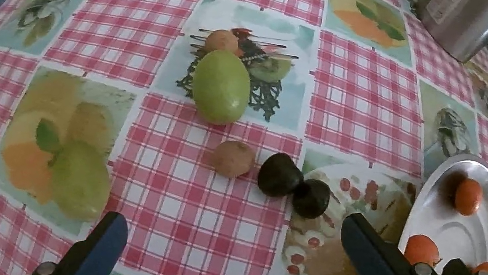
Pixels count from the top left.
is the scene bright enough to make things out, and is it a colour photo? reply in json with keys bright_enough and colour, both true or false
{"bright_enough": true, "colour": true}
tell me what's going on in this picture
a dark gripper reaches over a table with a pink and white checked cover, where green, brown and dark fruit-like items lie near a metal dish holding orange-red ones.
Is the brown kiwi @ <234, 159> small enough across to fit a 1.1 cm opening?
No.
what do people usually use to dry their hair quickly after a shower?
a hair dryer
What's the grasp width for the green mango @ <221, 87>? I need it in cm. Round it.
4
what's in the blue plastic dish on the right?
the dish is silvery metal, not blue plastic, and it holds some orange-red fruit-like items.
